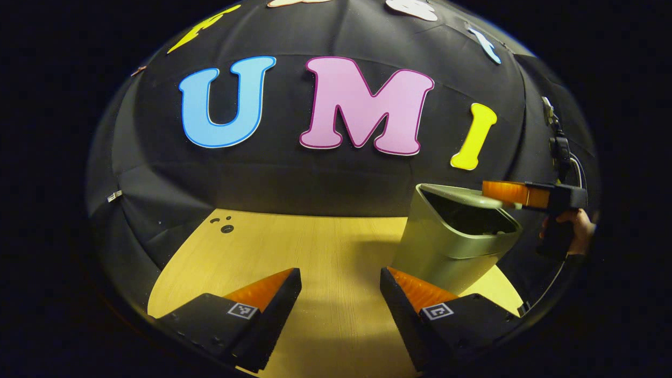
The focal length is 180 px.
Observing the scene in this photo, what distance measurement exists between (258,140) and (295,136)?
0.349ft

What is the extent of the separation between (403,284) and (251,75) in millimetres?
542

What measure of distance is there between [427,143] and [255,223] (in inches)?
26.33

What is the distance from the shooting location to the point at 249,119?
0.383m

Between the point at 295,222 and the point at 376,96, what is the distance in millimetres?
544

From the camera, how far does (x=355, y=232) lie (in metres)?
0.587

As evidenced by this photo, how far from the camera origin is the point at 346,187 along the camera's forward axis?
0.554 m

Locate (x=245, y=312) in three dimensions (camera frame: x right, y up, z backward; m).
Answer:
(-0.049, -0.074, -0.059)

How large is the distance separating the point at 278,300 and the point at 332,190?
1.570 ft

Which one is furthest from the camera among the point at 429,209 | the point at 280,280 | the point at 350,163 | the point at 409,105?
the point at 350,163

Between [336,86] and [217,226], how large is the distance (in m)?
0.669

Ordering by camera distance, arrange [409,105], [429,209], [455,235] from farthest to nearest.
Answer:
[409,105], [429,209], [455,235]

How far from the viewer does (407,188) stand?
55.6cm

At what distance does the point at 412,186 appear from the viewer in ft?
1.811

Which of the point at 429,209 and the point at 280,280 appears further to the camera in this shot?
the point at 429,209

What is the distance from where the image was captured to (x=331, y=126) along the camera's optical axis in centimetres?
42.6

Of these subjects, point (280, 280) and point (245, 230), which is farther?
point (245, 230)

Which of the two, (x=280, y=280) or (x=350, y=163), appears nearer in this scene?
(x=280, y=280)

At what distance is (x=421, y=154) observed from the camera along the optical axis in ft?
1.549

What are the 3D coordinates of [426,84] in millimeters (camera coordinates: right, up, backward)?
(250, 334, -346)

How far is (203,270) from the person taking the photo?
334 mm

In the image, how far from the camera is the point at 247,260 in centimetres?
41.6

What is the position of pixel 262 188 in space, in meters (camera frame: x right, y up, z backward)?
(-0.245, 0.003, -0.536)
